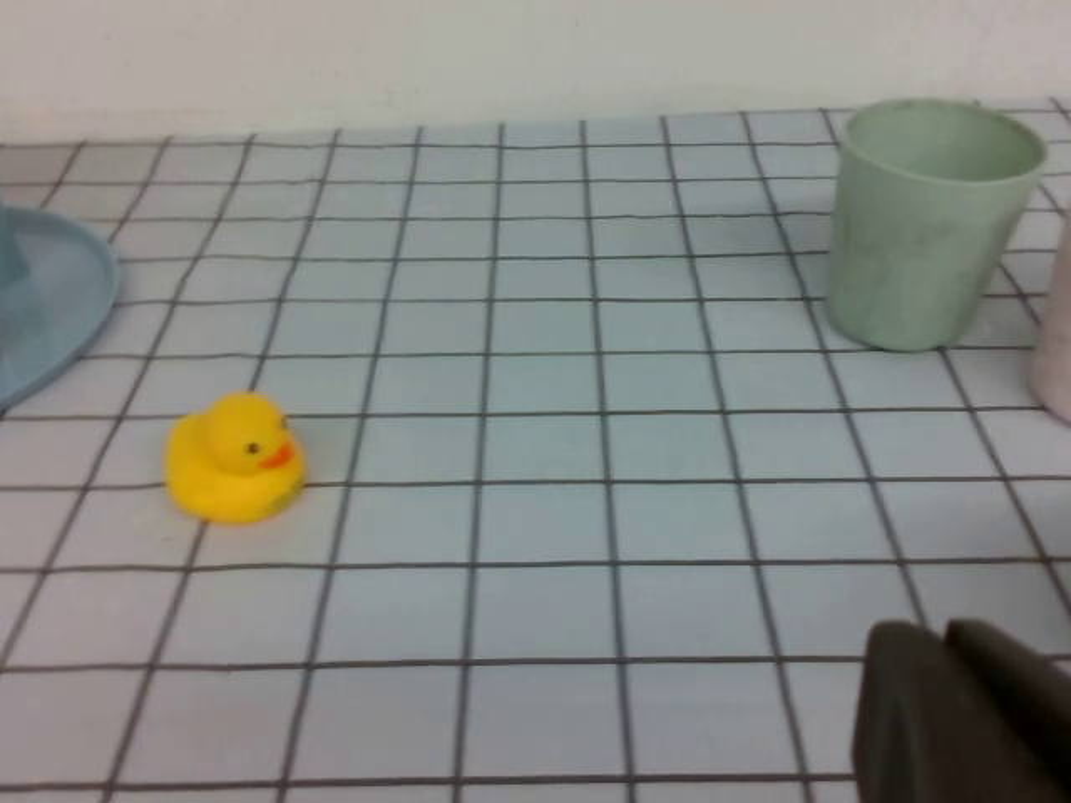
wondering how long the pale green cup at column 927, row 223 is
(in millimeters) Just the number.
99

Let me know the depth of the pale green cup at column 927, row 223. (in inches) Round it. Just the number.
14

